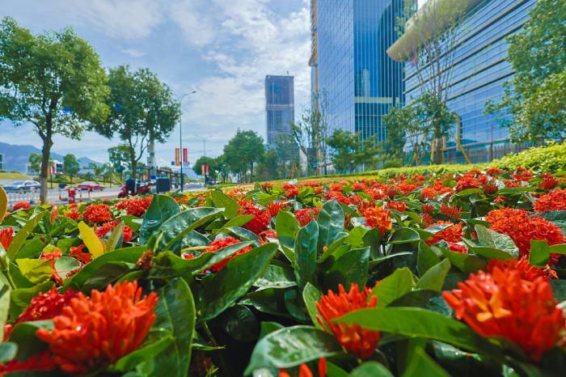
Q: How far apart are the glossy green leaf @ column 292, row 348 and the green leaf @ column 420, row 326 in real space, point to point? Report lengths in millimeters.
A: 81mm
Q: Find the real distance, not the image one, between pixel column 434, row 294 and the red flower @ column 99, row 327. Report lengths in millimeters.
A: 236mm
Q: Is distance camera to the glossy green leaf @ column 292, row 348 smaller than 440mm?
A: Yes
Q: Give me the range from the camera to the red flower @ column 99, row 327. Report lengths in millimeters.
A: 212mm
Q: Say how far pixel column 85, row 283 is from pixel column 111, row 301. Report lengths in millimeters.
A: 103mm
Q: What depth would a depth sensor at the camera report for pixel column 434, row 294? Report lengths in millimeters.
A: 271mm
